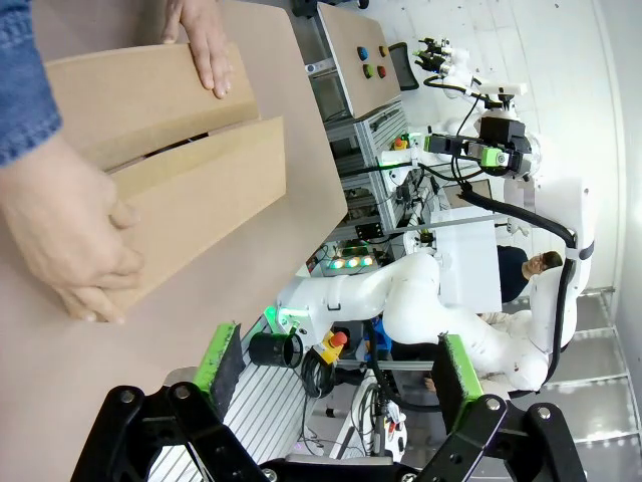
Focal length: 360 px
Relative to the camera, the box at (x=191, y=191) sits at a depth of 0.4 m.
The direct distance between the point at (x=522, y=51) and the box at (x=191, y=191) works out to 3.0 m.
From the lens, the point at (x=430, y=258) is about 0.8 m away.
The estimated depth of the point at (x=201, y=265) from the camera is 0.5 m.
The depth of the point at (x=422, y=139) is 2.2 m.
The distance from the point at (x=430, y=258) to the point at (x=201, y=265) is 0.5 m.
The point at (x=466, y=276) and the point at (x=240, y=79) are 1.8 m apart.
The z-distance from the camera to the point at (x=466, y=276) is 1.9 m.
